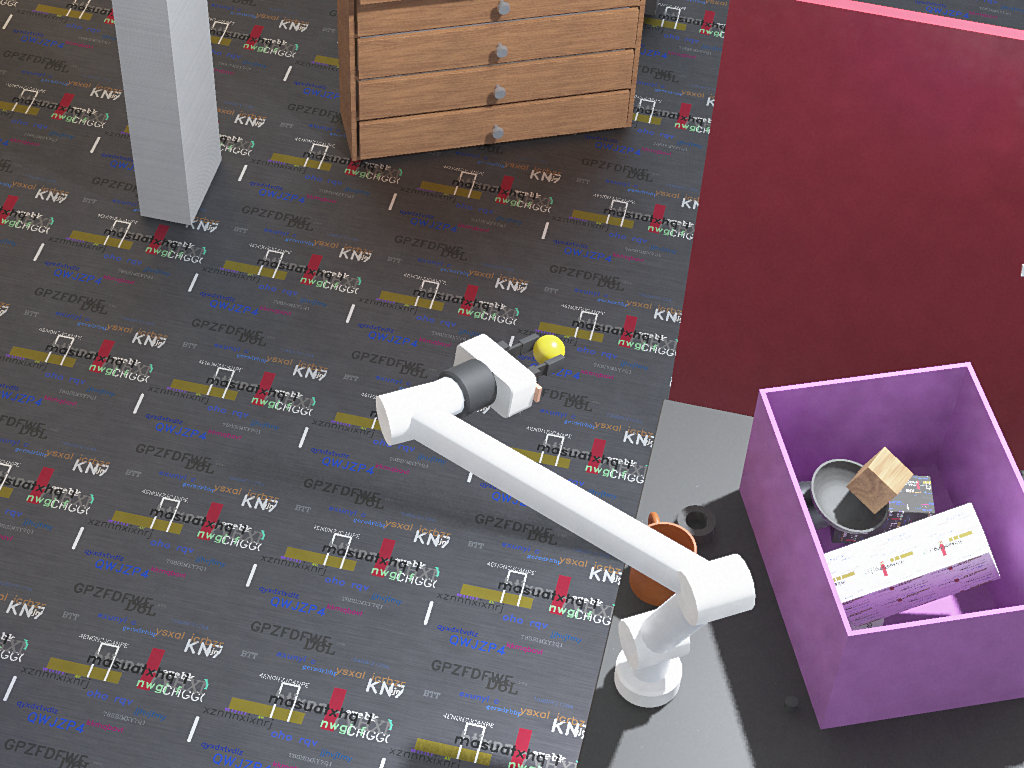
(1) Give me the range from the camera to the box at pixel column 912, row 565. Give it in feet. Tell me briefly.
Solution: I'd estimate 8.6 feet.
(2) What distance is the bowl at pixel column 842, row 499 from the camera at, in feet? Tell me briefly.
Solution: It's 9.1 feet away.
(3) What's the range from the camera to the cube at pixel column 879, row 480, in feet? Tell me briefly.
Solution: The camera is 8.9 feet from the cube at pixel column 879, row 480.
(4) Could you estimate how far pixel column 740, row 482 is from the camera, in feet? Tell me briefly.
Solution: Looks like 9.7 feet.
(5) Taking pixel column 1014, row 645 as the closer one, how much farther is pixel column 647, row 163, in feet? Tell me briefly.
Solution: 6.5 feet, approximately.
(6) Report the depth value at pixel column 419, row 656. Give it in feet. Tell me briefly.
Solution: Looks like 12.4 feet.
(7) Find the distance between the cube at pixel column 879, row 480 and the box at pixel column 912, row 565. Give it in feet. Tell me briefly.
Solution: Straight line: 0.5 feet.
